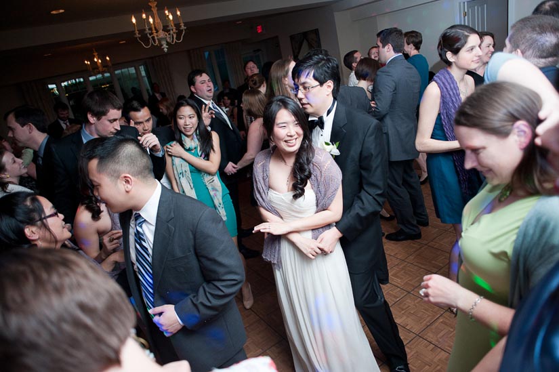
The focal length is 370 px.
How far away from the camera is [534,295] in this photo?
0.47 m

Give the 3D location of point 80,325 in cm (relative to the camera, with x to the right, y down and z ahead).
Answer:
(-32, 23, 59)

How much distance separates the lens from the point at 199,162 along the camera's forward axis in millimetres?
2688

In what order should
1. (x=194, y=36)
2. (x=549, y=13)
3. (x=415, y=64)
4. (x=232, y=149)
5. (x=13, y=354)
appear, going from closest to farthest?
(x=13, y=354) < (x=549, y=13) < (x=232, y=149) < (x=415, y=64) < (x=194, y=36)

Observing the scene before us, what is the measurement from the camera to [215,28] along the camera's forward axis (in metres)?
12.4

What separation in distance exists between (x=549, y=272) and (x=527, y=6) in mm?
6425

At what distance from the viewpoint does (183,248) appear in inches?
58.4

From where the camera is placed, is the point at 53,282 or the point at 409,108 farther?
the point at 409,108

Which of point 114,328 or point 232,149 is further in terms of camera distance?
point 232,149

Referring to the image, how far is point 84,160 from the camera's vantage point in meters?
1.48

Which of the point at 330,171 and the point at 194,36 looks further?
the point at 194,36

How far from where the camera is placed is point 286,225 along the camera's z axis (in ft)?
5.97

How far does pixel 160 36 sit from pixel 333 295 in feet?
16.3

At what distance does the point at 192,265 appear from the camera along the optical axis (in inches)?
59.8

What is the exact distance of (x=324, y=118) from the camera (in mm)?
2010

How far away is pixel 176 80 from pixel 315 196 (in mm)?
11803

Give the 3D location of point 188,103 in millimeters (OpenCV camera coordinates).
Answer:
(-675, -614, 2717)

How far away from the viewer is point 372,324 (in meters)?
1.94

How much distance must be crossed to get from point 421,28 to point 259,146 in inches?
233

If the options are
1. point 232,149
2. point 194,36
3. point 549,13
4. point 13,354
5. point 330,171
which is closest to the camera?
point 13,354

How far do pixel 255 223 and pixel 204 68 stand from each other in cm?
953

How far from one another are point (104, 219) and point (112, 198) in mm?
689

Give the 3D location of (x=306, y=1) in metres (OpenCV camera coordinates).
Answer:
(0.61, -4.17, 8.24)
